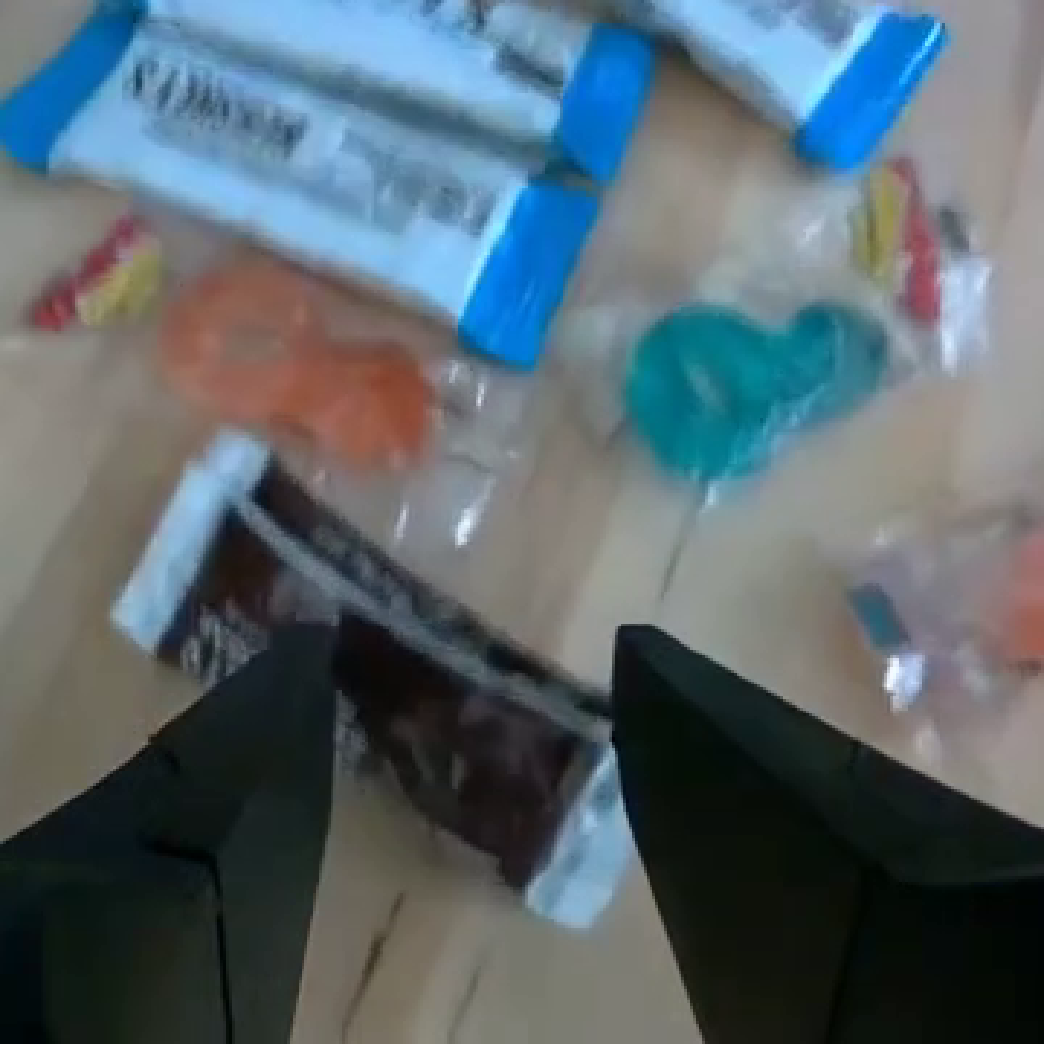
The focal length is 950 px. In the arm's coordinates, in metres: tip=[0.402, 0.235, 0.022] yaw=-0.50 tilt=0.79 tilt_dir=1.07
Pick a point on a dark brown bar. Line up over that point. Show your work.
Dark brown bar: at (387, 697)
Going straight down, the gripper lands at: (495, 694)
Error right in the image ≈ -0.014 m
Error up in the image ≈ 0.000 m
Image right, in the arm's axes = (cos(yaw), sin(yaw)) = (cos(-0.50), sin(-0.50)) = (0.878, -0.479)
Image up, in the arm's axes = (-sin(yaw), cos(yaw)) = (0.479, 0.878)
Move = error right · image right + error up · image up = -0.014 · (0.878, -0.479) + 0.000 · (0.479, 0.878) = (-0.012, 0.007) m
New position = tip + move = (0.402, 0.235) + (-0.012, 0.007) = (0.390, 0.242) m
Length of the move = √((-0.012)² + 0.007²) = 0.014 m
Lined up before moving (within 0.02 m)? 0.014 < 0.02, so yes
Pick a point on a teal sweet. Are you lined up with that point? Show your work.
Teal sweet: at (746, 372)
Going straight down, the gripper lands at: (495, 694)
Error right in the image ≈ 0.039 m
Error up in the image ≈ 0.048 m
Image right, in the arm's axes = (cos(yaw), sin(yaw)) = (cos(-0.50), sin(-0.50)) = (0.878, -0.479)
Image up, in the arm's axes = (-sin(yaw), cos(yaw)) = (0.479, 0.878)
Move = error right · image right + error up · image up = 0.039 · (0.878, -0.479) + 0.048 · (0.479, 0.878) = (0.057, 0.023) m
New position = tip + move = (0.402, 0.235) + (0.057, 0.023) = (0.459, 0.258) m
Length of the move = √(0.057² + 0.023²) = 0.061 m
Lined up (within 0.02 m)? 0.061 ≥ 0.02, so no
